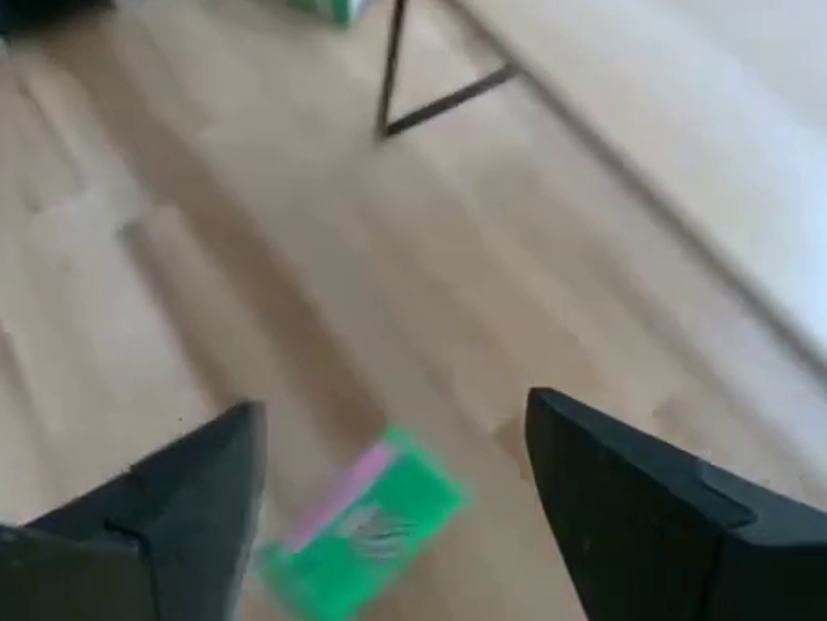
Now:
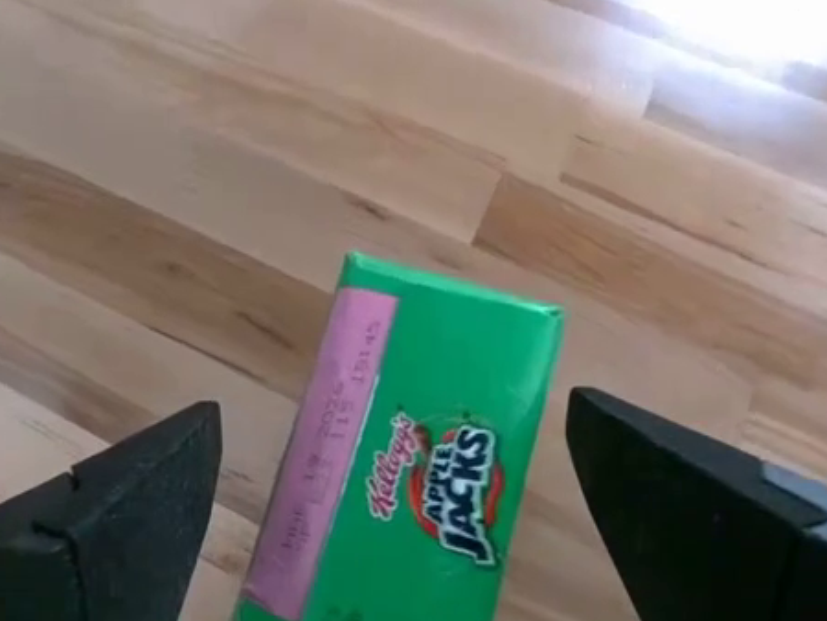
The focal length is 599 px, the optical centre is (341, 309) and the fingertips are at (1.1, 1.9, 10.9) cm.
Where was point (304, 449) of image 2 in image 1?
[329, 495]
